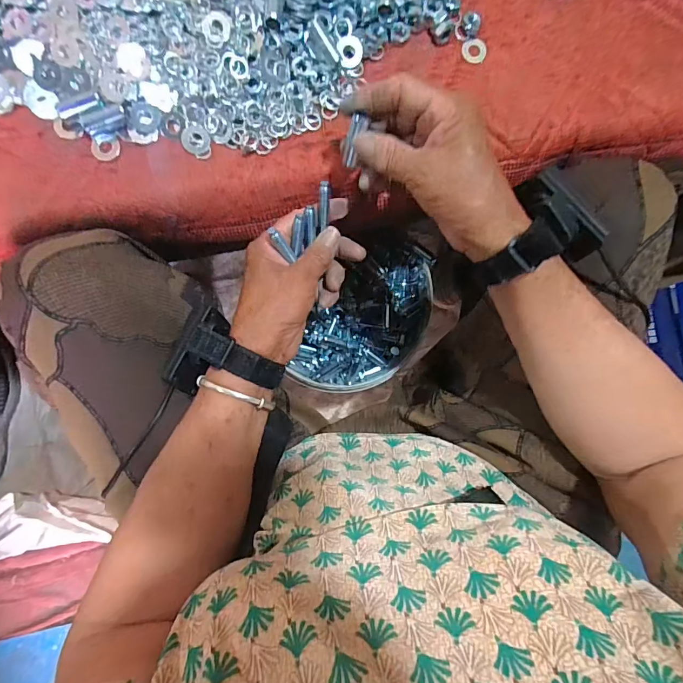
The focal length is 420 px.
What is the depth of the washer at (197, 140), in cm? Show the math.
Edge pixels: (196, 123), (196, 157)
Actual size: about 2.7 cm
Size in the image = 157 - 123 = 34 px
Depth = focal length * actual size / size in the image = 420 * 2.7 / 34 = 33.4 cm
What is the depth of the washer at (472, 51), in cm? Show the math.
Edge pixels: (474, 38), (474, 65)
Actual size: about 2.3 cm
Size in the image = 65 - 38 = 27 px
Depth = focal length * actual size / size in the image = 420 * 2.3 / 27 = 35.8 cm
